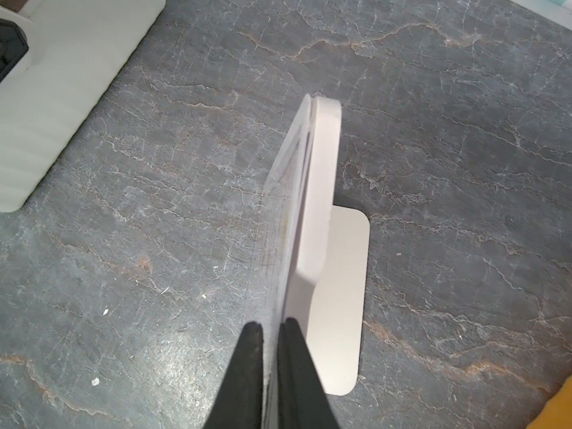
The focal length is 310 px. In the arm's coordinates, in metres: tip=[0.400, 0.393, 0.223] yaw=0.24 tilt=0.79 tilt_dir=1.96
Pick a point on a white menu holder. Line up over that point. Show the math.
White menu holder: pixel (297, 262)
Spot straight below the gripper: (306, 301)
Gap right in the image ~ 0.010 m (measured in the arm's xy plane; from this camera angle, the point appears left of the landing spot)
Gap up in the image ~ 0.022 m
Image right, in the arm's axes = (cos(yaw), sin(yaw)) = (cos(0.24), sin(0.24)) = (0.971, 0.238)
Image up, in the arm's axes = (-sin(yaw), cos(yaw)) = (-0.238, 0.971)
Move = gap right * image right + gap up * image up = 0.010 * (0.971, 0.238) + 0.022 * (-0.238, 0.971) = (0.004, 0.024) m
Goal = tip + move = (0.400, 0.393) + (0.004, 0.024) = (0.404, 0.417) m
Length of the move = sqrt(0.004**2 + 0.024**2) = 0.024 m
Lined up already (within 0.02 m)? 0.024 >= 0.02, so no
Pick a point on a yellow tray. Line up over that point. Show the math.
Yellow tray: pixel (570, 426)
Spot straight below the gripper: (306, 301)
Gap right in the image ~ 0.167 m
Gap up in the image ~ -0.063 m
Image right, in the arm's axes = (cos(yaw), sin(yaw)) = (cos(0.24), sin(0.24)) = (0.971, 0.238)
Image up, in the arm's axes = (-sin(yaw), cos(yaw)) = (-0.238, 0.971)
Move = gap right * image right + gap up * image up = 0.167 * (0.971, 0.238) + (-0.063) * (-0.238, 0.971) = (0.177, -0.021) m
Goal = tip + move = (0.400, 0.393) + (0.177, -0.021) = (0.577, 0.372) m
Length of the move = sqrt(0.177**2 + (-0.021)**2) = 0.178 m
Lined up already (within 0.02 m)? 0.178 >= 0.02, so no
